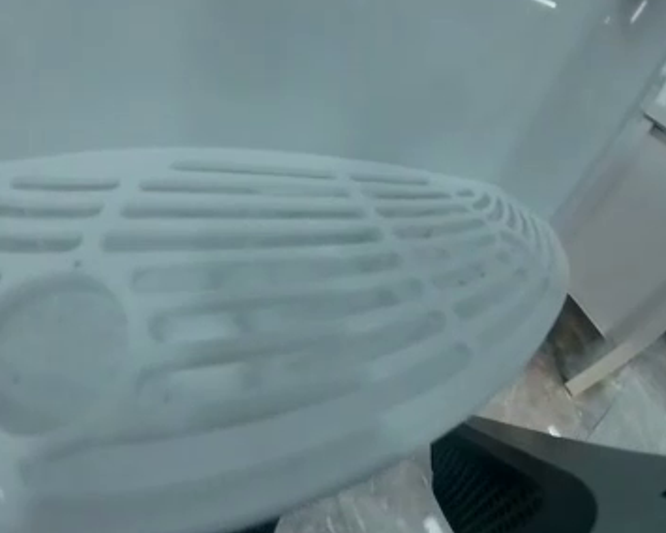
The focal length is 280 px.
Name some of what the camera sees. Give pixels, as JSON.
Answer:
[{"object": "drip tray", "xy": [164, 346]}]

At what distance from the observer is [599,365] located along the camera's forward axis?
0.600 m

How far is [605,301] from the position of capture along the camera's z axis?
0.622m

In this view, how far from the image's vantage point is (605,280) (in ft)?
2.034

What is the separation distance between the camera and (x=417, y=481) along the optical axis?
0.418 meters

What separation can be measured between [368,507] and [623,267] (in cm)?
89.3

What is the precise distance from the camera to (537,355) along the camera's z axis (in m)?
0.755

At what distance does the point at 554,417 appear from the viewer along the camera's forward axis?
593mm

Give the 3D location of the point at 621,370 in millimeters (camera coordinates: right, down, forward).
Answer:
(1295, 466, 852)

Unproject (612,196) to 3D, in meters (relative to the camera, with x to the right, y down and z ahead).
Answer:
(0.789, -0.214, 0.577)

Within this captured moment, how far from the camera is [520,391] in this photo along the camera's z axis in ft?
2.069

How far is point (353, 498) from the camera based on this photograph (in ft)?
1.261
